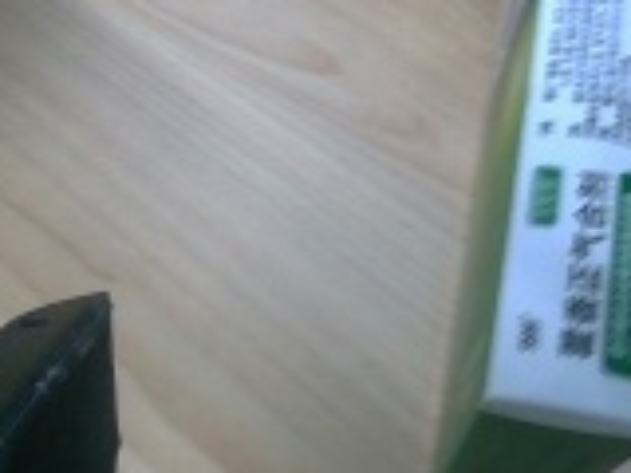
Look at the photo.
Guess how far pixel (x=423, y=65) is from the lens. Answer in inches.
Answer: Close to 10.7 in.
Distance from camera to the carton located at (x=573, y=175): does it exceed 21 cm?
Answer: No.
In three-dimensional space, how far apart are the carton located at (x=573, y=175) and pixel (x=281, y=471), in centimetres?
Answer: My estimate is 11.2 cm.
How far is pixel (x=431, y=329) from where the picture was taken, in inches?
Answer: It's about 9.2 in away.
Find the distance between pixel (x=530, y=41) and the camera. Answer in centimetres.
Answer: I'd say 16.7 cm.
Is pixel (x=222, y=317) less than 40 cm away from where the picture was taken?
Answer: Yes.
